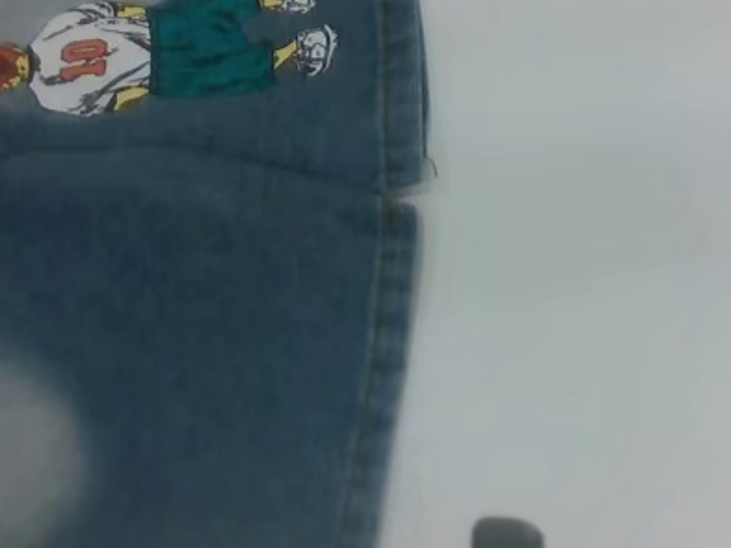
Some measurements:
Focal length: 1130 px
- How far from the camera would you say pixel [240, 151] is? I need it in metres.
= 0.494
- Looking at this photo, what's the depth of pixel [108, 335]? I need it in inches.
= 18.5
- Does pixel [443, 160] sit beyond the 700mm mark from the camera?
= no
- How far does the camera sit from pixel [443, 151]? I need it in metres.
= 0.483
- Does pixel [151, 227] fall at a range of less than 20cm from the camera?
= no
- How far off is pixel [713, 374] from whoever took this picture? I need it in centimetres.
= 43.1
